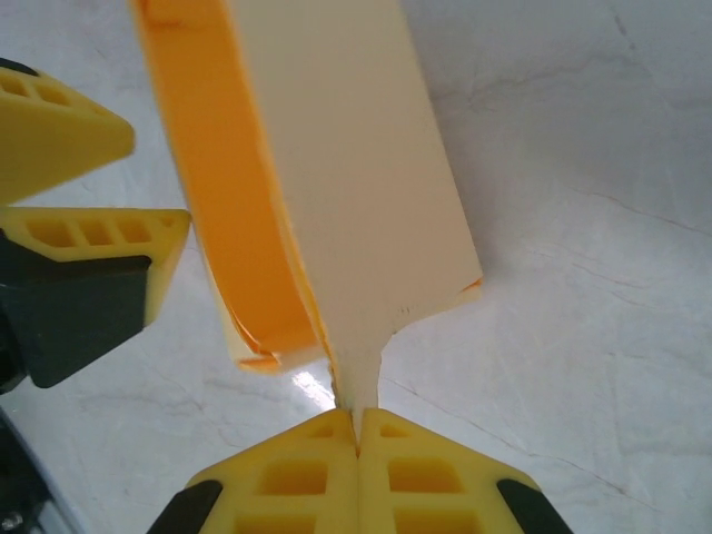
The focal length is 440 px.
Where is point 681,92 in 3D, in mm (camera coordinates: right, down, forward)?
(137, -73, 179)

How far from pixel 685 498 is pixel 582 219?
0.396 feet

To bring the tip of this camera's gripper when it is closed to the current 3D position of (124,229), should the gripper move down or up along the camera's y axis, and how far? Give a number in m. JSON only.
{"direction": "up", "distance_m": 0.047}

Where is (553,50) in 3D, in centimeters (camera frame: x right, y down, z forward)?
(9.4, -10.1, 20.1)

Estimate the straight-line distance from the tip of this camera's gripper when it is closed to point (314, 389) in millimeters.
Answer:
163

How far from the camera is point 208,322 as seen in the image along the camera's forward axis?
0.285 m

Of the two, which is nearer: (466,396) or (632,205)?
(632,205)

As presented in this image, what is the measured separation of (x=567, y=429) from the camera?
0.194 meters

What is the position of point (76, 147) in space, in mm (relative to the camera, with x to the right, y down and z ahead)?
(-105, -46, 166)

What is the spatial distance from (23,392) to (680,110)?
48.9 cm

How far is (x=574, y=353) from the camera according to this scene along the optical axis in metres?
0.194

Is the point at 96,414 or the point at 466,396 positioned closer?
the point at 466,396

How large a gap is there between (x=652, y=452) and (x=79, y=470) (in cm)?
37.9

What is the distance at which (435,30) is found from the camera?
0.225m

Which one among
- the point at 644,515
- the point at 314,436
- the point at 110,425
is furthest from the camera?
the point at 110,425

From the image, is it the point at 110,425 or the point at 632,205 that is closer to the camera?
the point at 632,205

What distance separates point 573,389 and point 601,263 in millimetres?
58

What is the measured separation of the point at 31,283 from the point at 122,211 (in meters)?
0.039

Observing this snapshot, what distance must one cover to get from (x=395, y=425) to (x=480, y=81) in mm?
189

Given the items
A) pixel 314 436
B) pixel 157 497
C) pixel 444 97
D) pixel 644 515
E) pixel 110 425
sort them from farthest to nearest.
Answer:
pixel 110 425 > pixel 157 497 > pixel 444 97 > pixel 644 515 > pixel 314 436

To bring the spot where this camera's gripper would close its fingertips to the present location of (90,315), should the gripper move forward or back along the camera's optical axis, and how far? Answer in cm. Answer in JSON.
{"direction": "forward", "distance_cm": 3.2}

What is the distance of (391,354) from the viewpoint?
23.1 cm

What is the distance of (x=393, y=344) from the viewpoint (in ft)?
0.757

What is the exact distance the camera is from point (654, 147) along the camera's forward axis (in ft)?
0.600

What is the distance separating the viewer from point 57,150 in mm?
162

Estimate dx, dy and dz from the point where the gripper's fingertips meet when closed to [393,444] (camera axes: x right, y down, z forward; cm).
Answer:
(0.6, -0.5, -1.9)

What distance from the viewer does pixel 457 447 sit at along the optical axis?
73 mm
